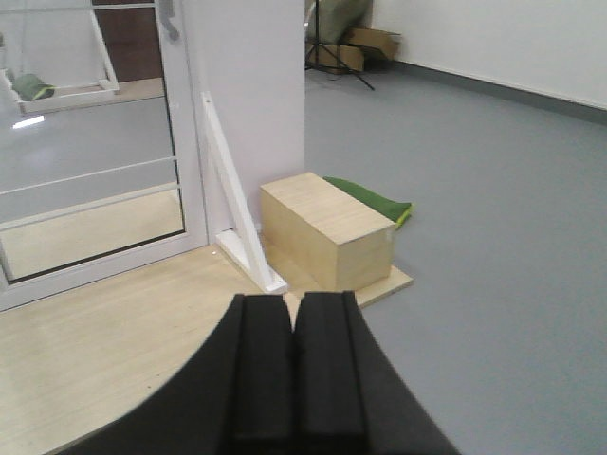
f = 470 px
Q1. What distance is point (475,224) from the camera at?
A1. 6.4 feet

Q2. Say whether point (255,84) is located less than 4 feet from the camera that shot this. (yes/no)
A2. No

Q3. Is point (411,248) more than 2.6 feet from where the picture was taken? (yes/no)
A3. Yes

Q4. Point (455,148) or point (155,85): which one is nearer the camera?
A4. Point (155,85)

